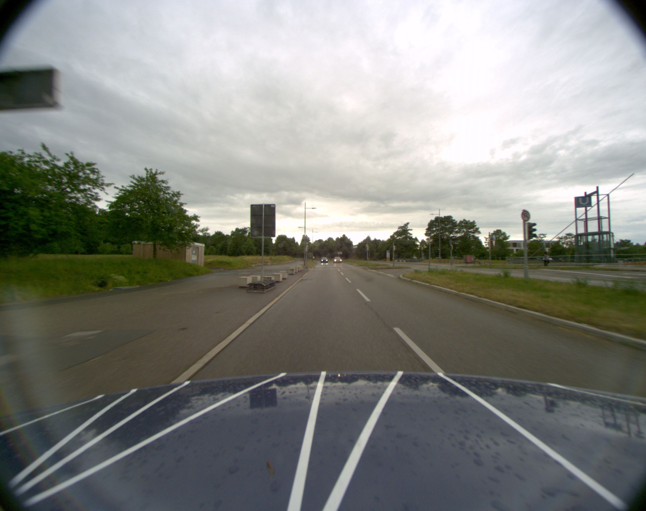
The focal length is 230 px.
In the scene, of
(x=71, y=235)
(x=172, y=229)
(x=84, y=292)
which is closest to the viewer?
(x=84, y=292)

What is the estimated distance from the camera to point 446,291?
32.1ft

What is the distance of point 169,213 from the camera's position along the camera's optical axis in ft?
52.9

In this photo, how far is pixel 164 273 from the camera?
47.9 ft

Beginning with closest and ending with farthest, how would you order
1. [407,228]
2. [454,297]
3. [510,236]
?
[454,297], [407,228], [510,236]

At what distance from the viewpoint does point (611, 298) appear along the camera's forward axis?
24.6ft

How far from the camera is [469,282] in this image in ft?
39.2

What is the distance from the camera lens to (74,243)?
39.6ft

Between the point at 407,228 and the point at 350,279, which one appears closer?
the point at 350,279

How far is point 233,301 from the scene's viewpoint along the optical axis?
28.6ft

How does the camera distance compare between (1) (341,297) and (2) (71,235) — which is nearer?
(1) (341,297)

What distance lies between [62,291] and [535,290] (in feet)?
63.7

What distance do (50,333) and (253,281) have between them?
7457 millimetres

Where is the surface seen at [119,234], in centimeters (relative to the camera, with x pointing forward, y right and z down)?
(1619, -1461, -168)

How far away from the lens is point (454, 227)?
67220mm

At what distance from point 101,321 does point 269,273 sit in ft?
52.1

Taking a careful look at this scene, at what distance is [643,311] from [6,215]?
21910mm

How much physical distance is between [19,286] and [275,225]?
9.59 m

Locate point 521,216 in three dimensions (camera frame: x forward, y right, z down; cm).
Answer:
(1136, 989, -207)

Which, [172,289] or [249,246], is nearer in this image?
[172,289]

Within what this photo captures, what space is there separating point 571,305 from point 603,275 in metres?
19.4

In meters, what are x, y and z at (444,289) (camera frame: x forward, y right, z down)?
(10.09, 5.36, 1.41)

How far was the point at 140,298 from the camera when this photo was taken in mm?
8990
